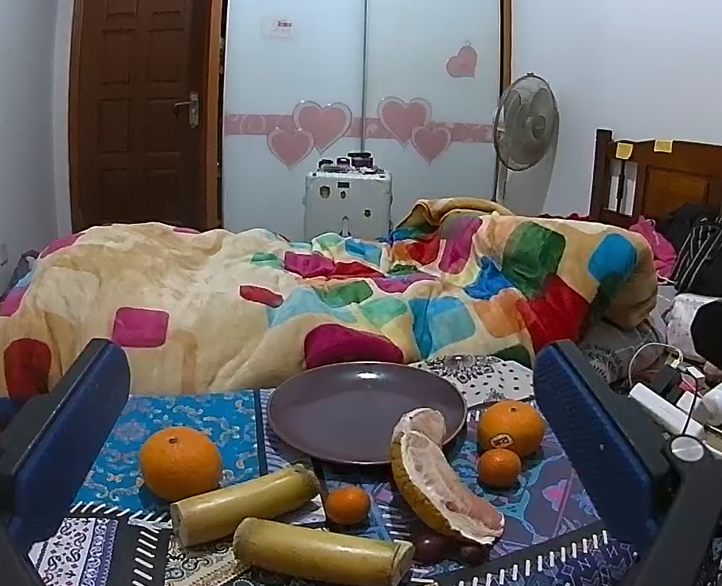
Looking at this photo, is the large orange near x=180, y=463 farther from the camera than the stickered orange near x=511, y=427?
no

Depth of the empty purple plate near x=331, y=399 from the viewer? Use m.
0.514m or so.

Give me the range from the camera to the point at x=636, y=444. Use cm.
7.6cm from the camera.

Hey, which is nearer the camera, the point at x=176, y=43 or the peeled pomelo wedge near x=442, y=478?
The closer one is the peeled pomelo wedge near x=442, y=478.

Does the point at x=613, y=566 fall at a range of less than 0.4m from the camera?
yes

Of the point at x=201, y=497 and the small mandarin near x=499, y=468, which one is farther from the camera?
The farther one is the small mandarin near x=499, y=468.

